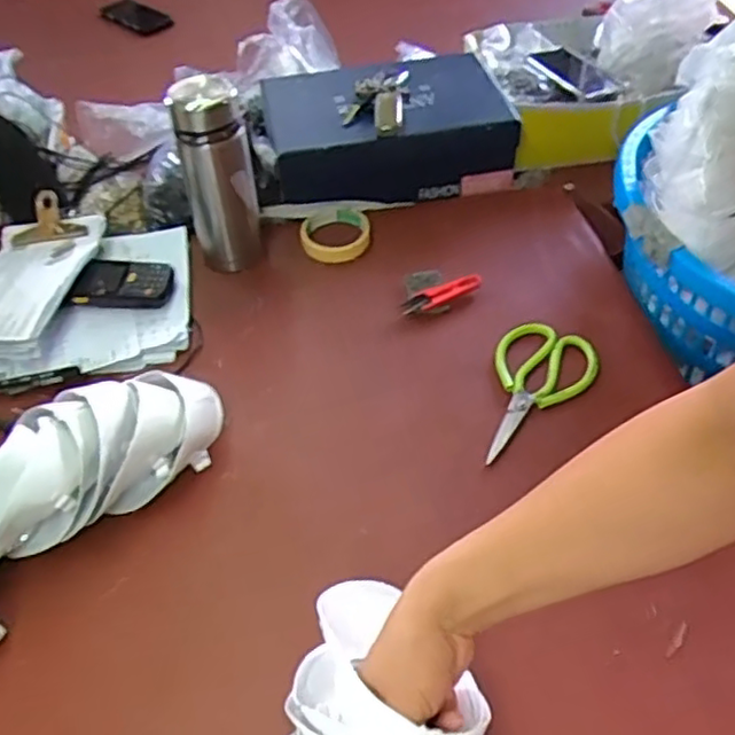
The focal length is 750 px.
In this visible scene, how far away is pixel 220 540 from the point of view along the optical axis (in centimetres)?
68.9

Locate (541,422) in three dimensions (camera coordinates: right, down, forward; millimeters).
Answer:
(174, 55, 754)

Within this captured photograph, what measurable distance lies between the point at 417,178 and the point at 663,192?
1.030 ft

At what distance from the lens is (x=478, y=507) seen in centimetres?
71.4

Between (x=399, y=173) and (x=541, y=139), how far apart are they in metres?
0.194

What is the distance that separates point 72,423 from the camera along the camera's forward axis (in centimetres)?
66.2

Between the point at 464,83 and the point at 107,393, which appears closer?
the point at 107,393

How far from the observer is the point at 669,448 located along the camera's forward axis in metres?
0.446

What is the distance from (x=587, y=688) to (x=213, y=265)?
63.0cm

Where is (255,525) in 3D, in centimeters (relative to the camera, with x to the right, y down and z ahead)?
(-10.4, 14.7, 69.6)

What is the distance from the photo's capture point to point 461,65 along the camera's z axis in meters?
1.030

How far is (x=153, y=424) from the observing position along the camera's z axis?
67.9 cm

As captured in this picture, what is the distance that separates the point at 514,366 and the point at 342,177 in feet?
1.116

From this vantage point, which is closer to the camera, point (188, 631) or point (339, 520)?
point (188, 631)

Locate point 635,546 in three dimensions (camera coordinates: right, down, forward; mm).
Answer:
(162, 108, 459)

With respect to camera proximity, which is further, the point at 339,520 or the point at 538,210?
the point at 538,210

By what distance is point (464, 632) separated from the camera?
48.8cm

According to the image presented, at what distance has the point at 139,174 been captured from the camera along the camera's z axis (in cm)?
102.5

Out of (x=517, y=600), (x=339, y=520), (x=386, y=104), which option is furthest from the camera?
(x=386, y=104)

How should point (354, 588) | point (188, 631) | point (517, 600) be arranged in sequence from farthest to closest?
1. point (188, 631)
2. point (354, 588)
3. point (517, 600)

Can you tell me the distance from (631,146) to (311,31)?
1.640ft

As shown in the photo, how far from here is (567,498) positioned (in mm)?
460

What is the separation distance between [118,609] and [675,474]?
47.1 centimetres
